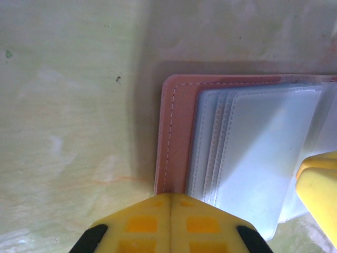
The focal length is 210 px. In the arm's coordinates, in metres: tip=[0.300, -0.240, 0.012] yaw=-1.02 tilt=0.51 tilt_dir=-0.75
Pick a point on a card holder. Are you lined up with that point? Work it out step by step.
Card holder: at (176, 132)
Going straight down, the gripper lands at: (170, 190)
Offset right in the image ~ 0.000 m
Offset up in the image ~ 0.031 m
Image right, in the arm's axes = (cos(yaw), sin(yaw)) = (cos(-1.02), sin(-1.02)) = (0.523, -0.852)
Image up, in the arm's axes = (-sin(yaw), cos(yaw)) = (0.852, 0.523)
Move = offset right * image right + offset up * image up = 0.000 * (0.523, -0.852) + 0.031 * (0.852, 0.523) = (0.026, 0.016) m
New position = tip + move = (0.300, -0.240) + (0.026, 0.016) = (0.326, -0.224) m
Distance to move = sqrt(0.026**2 + 0.016**2) = 0.031 m
Lined up (within 0.02 m)? 0.031 >= 0.02, so no
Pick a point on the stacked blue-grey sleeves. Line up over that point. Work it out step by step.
Stacked blue-grey sleeves: at (263, 147)
Going straight down, the gripper lands at: (170, 190)
Offset right in the image ~ 0.043 m
Offset up in the image ~ 0.018 m
Image right, in the arm's axes = (cos(yaw), sin(yaw)) = (cos(-1.02), sin(-1.02)) = (0.523, -0.852)
Image up, in the arm's axes = (-sin(yaw), cos(yaw)) = (0.852, 0.523)
Move = offset right * image right + offset up * image up = 0.043 * (0.523, -0.852) + 0.018 * (0.852, 0.523) = (0.038, -0.027) m
New position = tip + move = (0.300, -0.240) + (0.038, -0.027) = (0.338, -0.267) m
Distance to move = sqrt(0.038**2 + (-0.027)**2) = 0.047 m
Lined up before the move (within 0.02 m)? 0.047 >= 0.02, so no
